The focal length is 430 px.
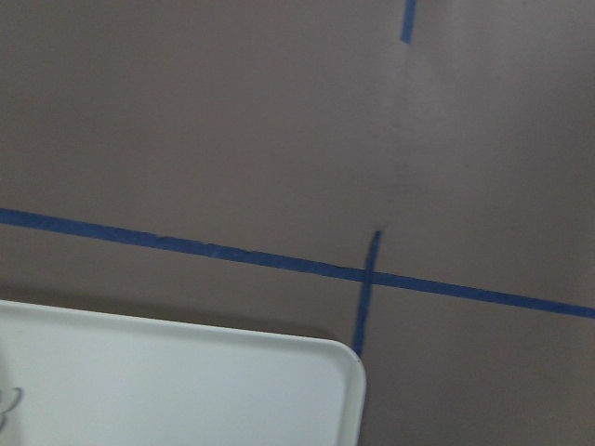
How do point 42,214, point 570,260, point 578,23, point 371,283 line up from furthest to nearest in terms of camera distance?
point 578,23
point 570,260
point 371,283
point 42,214

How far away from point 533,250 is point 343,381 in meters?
0.206

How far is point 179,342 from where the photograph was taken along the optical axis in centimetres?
29.9

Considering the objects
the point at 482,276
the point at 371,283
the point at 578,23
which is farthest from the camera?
the point at 578,23

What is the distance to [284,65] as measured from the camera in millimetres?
340

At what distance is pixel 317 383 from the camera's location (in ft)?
1.051

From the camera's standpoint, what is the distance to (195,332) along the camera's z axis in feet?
0.988

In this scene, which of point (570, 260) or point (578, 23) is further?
point (578, 23)

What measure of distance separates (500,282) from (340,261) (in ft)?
0.480

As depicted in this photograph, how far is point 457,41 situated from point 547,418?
0.338 metres

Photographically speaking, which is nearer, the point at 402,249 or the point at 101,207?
the point at 101,207

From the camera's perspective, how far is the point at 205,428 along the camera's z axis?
0.299 metres

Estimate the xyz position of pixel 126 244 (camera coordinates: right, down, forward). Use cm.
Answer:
(-11.8, 1.3, 29.8)

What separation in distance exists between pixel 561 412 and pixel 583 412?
2.3 centimetres

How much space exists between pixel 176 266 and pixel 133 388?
8.6cm

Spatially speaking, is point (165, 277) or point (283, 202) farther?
point (283, 202)

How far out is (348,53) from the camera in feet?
1.164

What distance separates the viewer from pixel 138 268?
29.9cm

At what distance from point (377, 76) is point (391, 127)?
0.044m

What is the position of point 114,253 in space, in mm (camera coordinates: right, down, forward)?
(-125, 19, 296)

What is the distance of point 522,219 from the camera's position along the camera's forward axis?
38.2 cm

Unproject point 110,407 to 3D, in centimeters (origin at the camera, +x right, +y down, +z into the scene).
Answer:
(-12.4, 12.0, 28.5)

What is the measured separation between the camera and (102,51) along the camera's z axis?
1.006 feet
